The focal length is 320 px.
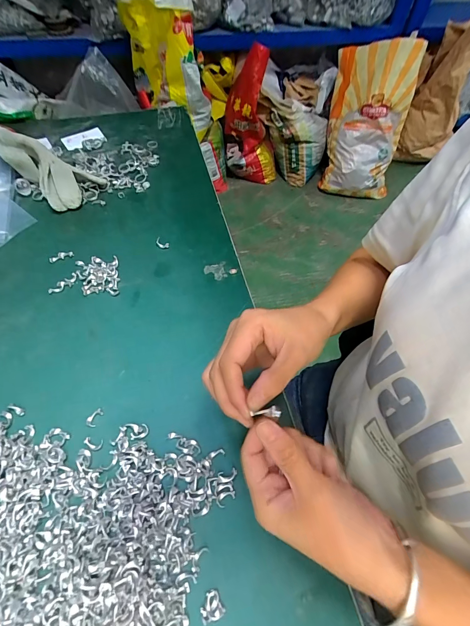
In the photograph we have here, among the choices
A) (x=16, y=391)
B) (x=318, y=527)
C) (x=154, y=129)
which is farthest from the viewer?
(x=154, y=129)

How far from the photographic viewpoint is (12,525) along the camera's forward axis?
0.954ft

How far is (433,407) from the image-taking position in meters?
0.21

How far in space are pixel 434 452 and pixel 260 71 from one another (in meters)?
1.61

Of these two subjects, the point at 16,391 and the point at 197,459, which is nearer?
the point at 197,459

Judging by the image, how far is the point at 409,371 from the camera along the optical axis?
0.23m

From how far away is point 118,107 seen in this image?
1435mm

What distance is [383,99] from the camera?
4.692 ft

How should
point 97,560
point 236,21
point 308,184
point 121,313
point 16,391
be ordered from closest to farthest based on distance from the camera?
point 97,560 → point 16,391 → point 121,313 → point 236,21 → point 308,184

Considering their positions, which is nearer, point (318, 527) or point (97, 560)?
point (318, 527)

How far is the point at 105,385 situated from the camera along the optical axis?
1.214 ft

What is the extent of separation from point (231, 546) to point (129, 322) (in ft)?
0.89

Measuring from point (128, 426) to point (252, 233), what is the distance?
134.6cm

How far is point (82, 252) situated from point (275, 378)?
37.2 cm

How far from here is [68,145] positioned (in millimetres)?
621

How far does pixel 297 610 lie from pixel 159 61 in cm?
168.1

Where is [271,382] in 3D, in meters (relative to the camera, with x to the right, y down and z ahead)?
(0.026, 0.049, 0.228)

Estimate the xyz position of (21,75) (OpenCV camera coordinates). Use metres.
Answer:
(-0.936, -1.041, 1.418)

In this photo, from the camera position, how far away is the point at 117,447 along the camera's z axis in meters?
0.33

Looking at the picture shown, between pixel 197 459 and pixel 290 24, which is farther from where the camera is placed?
pixel 290 24

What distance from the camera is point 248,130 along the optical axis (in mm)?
1562

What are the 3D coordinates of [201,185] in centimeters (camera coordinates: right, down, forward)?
(-6.0, -22.9, 57.9)

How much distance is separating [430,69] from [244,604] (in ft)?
7.22
